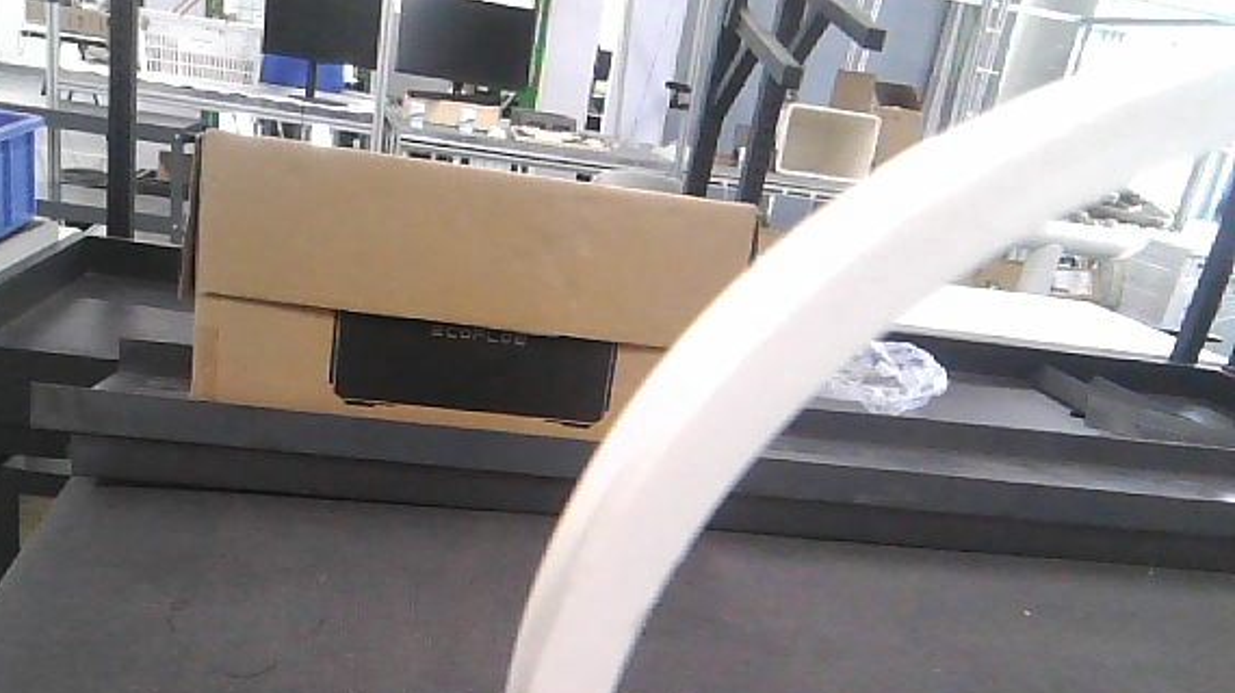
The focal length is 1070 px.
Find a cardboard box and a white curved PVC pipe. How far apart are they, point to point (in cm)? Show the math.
Cardboard box: at (404, 289), depth ≈ 86.7 cm
White curved PVC pipe: at (971, 189), depth ≈ 8.4 cm
Offset across the image ≈ 17.5 cm
Depth offset = 86.7 - 8.4 = 78.3 cm
Straight-line distance = √(offset across the image² + depth offset²) = √(17.5² + 78.3²) = 80.2 cm
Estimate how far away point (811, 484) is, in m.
0.954
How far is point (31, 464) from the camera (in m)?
1.385
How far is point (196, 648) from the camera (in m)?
0.683
